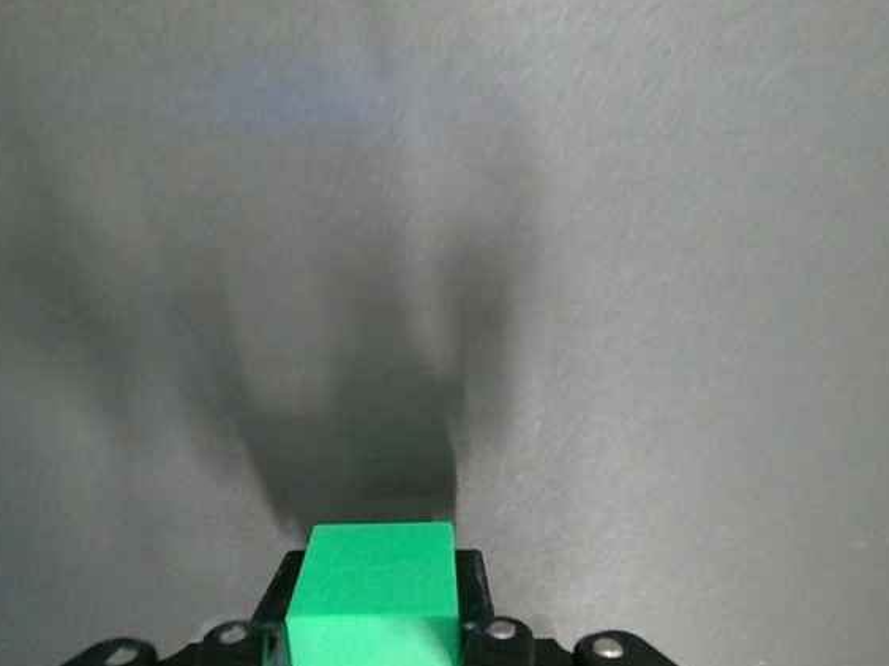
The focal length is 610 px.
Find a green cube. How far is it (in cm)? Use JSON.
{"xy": [371, 622], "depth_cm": 12.1}
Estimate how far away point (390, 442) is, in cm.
16.6
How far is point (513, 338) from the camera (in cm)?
15.7
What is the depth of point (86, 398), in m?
0.16
